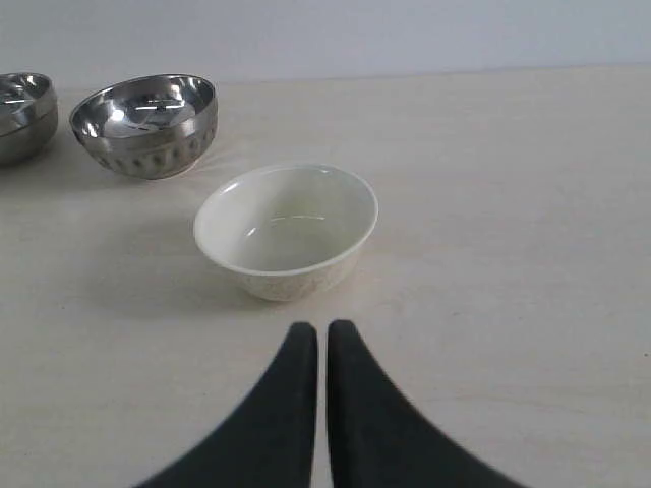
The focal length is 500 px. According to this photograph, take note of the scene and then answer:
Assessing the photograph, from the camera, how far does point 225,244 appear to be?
0.377 m

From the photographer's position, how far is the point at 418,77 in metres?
0.643

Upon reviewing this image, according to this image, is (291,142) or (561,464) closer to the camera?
(561,464)

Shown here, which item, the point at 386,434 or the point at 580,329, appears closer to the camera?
the point at 386,434

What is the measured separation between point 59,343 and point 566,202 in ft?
1.297

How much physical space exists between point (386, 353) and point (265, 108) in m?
0.384

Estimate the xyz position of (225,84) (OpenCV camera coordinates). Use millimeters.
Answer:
(-133, -186, 676)

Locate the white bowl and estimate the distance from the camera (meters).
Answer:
[287, 228], 0.412 meters

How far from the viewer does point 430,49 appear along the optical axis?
634 millimetres

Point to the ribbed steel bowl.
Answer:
(148,124)

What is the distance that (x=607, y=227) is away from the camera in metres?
0.387

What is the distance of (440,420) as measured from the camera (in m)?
0.275

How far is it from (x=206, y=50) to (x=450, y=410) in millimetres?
552

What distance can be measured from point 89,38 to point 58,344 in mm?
479

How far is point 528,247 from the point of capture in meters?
0.376

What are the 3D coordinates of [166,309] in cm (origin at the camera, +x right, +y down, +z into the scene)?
(-11.1, 6.1, 35.5)

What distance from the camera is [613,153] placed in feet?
1.537

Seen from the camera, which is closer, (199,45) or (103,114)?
(103,114)

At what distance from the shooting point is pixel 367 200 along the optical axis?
354mm
